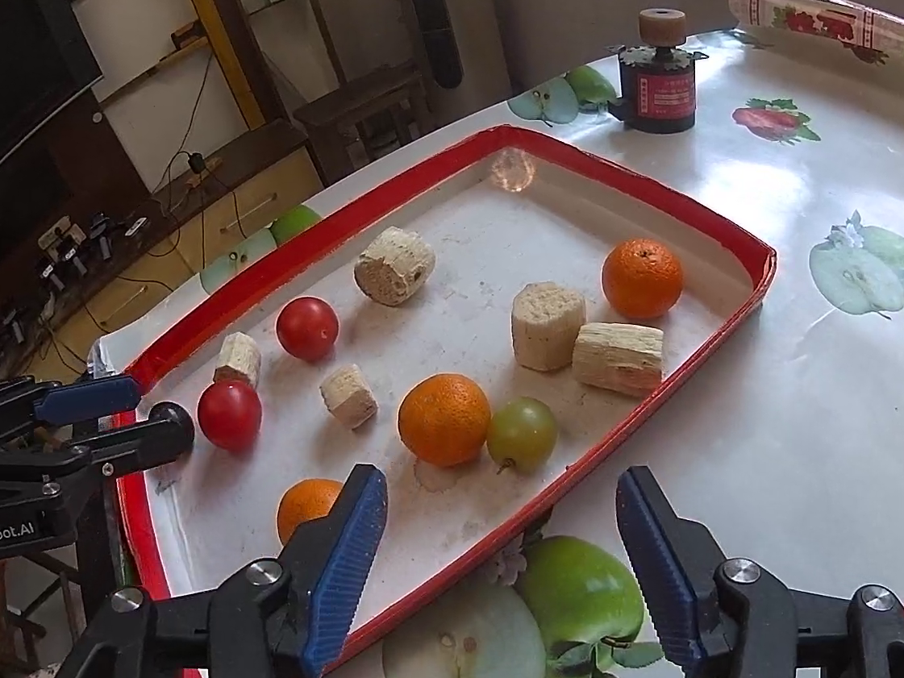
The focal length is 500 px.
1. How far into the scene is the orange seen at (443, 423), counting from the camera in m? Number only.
0.174
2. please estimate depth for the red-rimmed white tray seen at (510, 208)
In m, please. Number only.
0.292
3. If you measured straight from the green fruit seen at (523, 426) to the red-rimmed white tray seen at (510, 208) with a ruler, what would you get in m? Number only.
0.163
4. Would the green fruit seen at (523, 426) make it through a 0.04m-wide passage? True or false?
true
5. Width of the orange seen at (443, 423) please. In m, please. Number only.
0.033
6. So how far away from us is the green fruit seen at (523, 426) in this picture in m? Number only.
0.173
